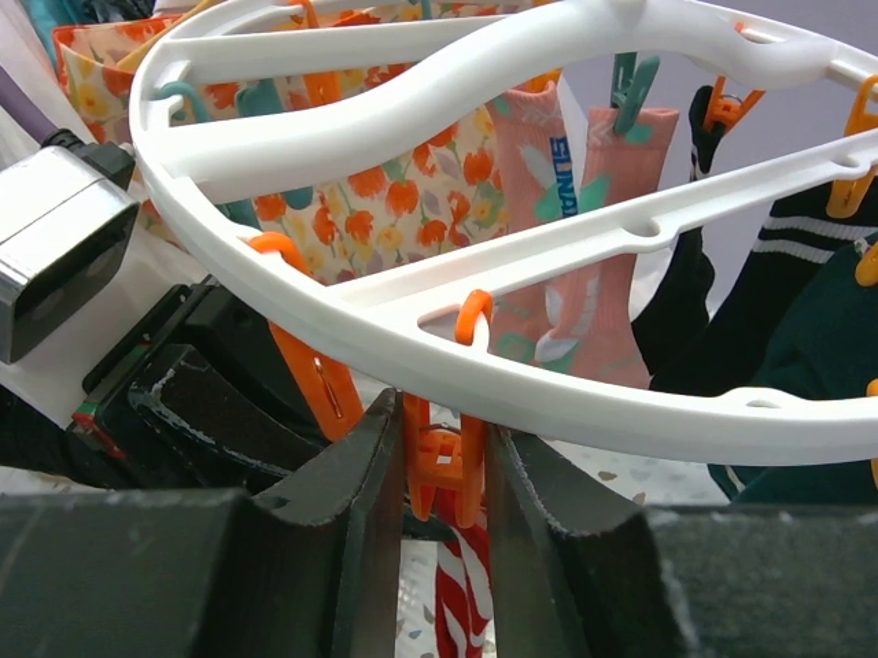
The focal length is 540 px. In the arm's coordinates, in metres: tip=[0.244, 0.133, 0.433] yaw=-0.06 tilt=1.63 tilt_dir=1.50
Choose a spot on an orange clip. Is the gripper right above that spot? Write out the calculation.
Orange clip: at (324, 380)
Where the gripper would land: (444, 402)
Offset right in the image ≈ -0.029 m
Offset up in the image ≈ -0.002 m
Image right, in the arm's axes = (cos(yaw), sin(yaw)) = (cos(-0.06), sin(-0.06)) = (0.998, -0.060)
Image up, in the arm's axes = (-sin(yaw), cos(yaw)) = (0.060, 0.998)
Move = offset right × image right + offset up × image up = -0.029 × (0.998, -0.060) + (-0.002) × (0.060, 0.998) = (-0.029, 0.000) m
Target = tip + move = (0.244, 0.133) + (-0.029, 0.000) = (0.215, 0.133) m
Distance to move = √((-0.029)² + 0.000²) = 0.029 m
Lined up (within 0.02 m)? 0.029 ≥ 0.02, so no
